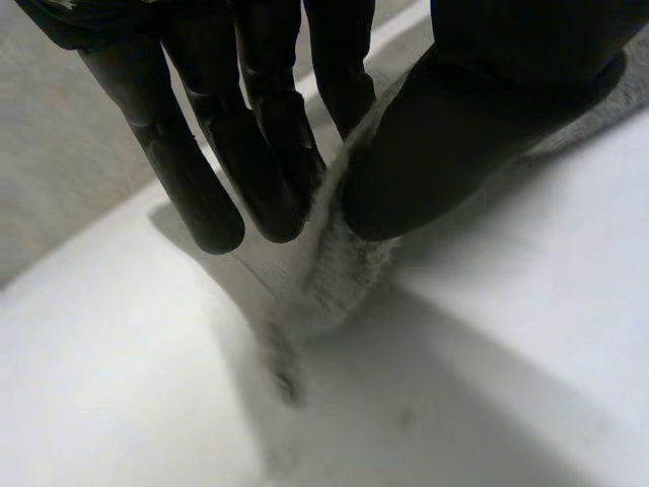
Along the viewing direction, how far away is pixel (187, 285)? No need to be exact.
31 centimeters
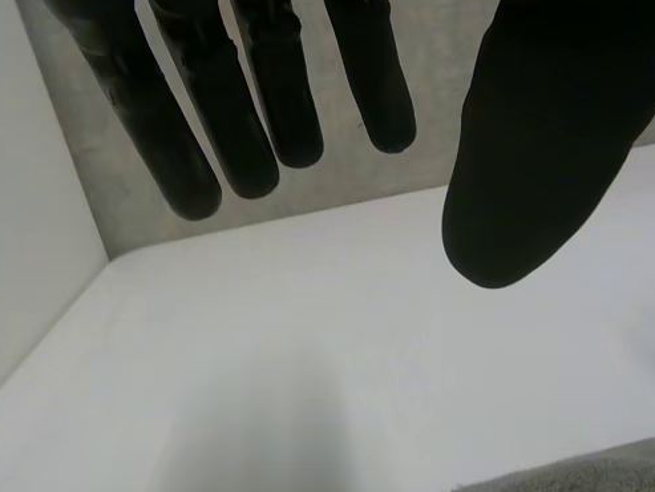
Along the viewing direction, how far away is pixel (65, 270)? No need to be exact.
57 centimeters
